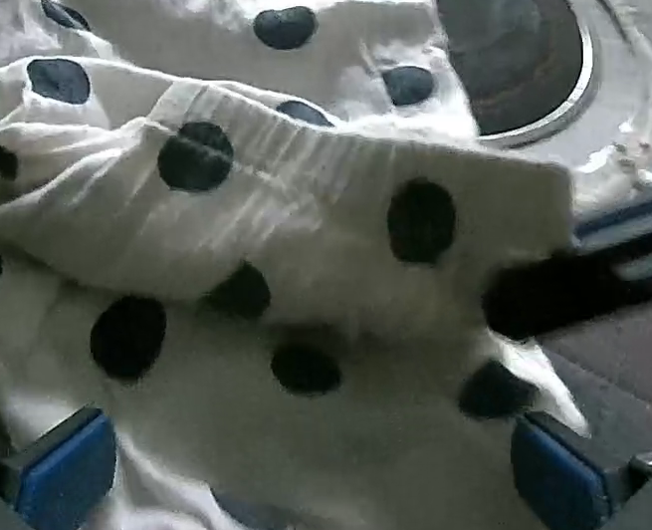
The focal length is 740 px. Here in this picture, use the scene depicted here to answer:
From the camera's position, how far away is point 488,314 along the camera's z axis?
180 mm

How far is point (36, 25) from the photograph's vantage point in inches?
8.87

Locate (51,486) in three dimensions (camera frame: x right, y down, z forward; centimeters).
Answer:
(-4.4, 3.6, 11.1)

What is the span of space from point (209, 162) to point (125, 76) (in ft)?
0.169

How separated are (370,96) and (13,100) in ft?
0.374

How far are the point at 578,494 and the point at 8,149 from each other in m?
0.156

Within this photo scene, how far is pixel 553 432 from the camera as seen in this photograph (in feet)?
0.420

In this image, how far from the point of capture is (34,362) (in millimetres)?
169

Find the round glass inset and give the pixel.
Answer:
(522, 37)

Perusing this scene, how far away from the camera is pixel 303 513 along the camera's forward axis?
158 millimetres

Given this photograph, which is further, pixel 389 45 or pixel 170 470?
pixel 389 45

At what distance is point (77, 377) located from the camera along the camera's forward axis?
17.1 centimetres

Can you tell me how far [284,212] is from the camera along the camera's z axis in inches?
7.01

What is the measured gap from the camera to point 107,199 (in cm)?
17.5

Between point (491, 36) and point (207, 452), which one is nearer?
point (207, 452)

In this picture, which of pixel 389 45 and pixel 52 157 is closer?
pixel 52 157

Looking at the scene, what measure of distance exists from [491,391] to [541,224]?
4.7 cm

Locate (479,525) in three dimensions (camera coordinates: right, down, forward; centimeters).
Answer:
(3.6, 6.1, 16.4)
